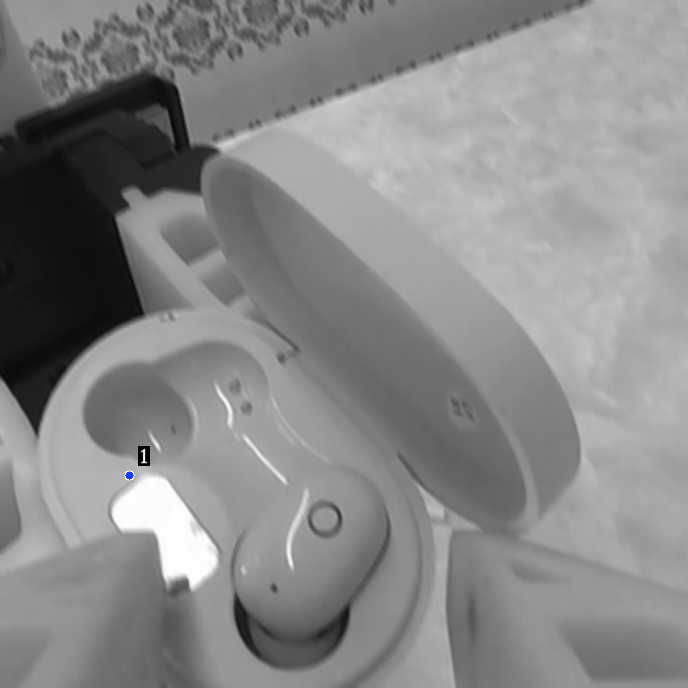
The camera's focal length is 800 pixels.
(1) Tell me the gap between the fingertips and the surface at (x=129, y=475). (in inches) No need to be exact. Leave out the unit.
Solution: 1
